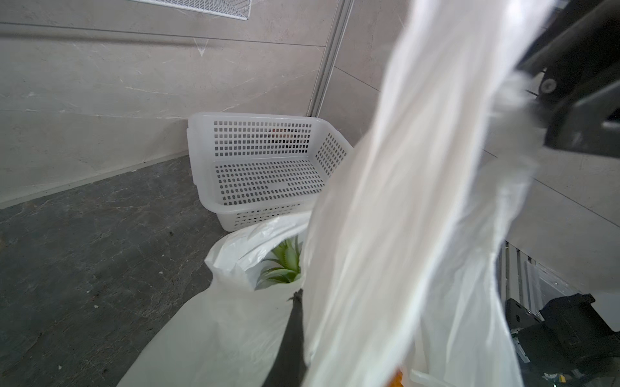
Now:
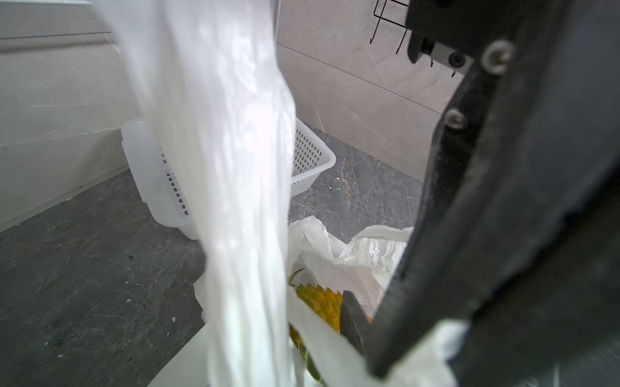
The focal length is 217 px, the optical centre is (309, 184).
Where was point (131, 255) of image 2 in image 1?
[171, 231]
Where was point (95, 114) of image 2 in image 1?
[170, 103]
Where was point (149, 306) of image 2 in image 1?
[176, 283]
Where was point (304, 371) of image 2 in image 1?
moved
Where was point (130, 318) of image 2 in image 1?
[158, 290]
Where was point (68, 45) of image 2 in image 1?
[166, 43]
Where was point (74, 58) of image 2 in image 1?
[167, 54]
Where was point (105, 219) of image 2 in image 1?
[157, 195]
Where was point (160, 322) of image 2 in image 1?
[183, 301]
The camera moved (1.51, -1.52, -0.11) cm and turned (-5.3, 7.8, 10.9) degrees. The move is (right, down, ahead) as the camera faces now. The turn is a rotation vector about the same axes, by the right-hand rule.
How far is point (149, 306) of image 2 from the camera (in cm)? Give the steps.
Match in image 1: (176, 283)
Lens distortion: small, but non-square pixels can throw off triangulation
Depth ≈ 30.5 cm
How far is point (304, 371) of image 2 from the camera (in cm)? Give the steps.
Match in image 1: it moved, so can't triangulate
Depth ≈ 5.9 cm
